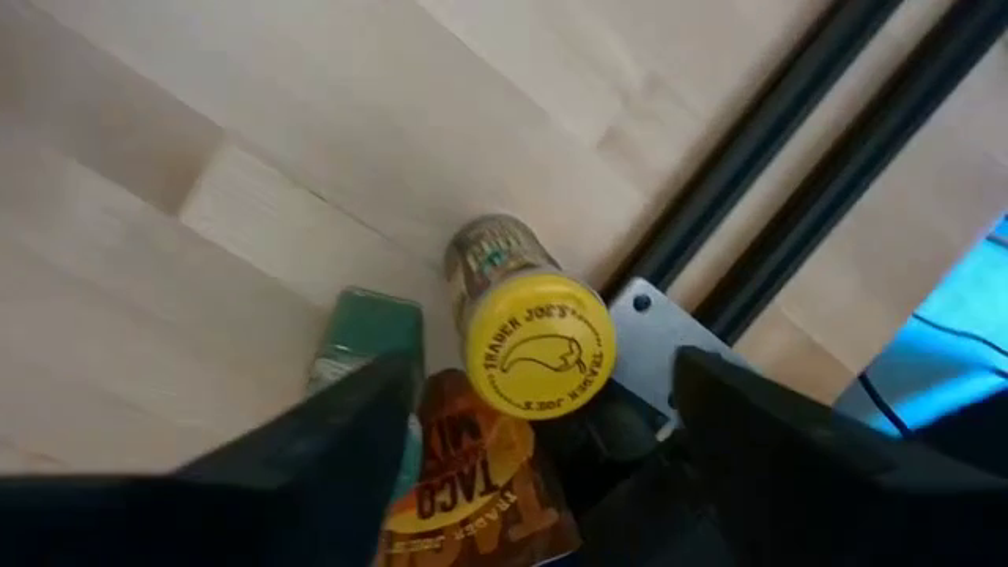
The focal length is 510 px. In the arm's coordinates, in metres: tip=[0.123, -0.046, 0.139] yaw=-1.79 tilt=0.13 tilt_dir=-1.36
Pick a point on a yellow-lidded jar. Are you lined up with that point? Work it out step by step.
Yellow-lidded jar: pixel (533, 322)
Spot straight below the gripper: (519, 295)
Error right in the picture ≈ 0.004 m
Error up in the picture ≈ -0.008 m
Picture right, in the arm's axes = (cos(yaw), sin(yaw)) = (cos(-1.79), sin(-1.79)) = (-0.217, -0.976)
Picture up, in the arm's axes = (-sin(yaw), cos(yaw)) = (0.976, -0.217)
Move = error right × picture right + error up × picture up = 0.004 × (-0.217, -0.976) + (-0.008) × (0.976, -0.217) = (-0.009, -0.002) m
New position = tip + move = (0.123, -0.046) + (-0.009, -0.002) = (0.114, -0.048) m
Distance to move = √((-0.009)² + (-0.002)²) = 0.009 m
Lined up (within 0.02 m)? 0.009 < 0.02, so yes
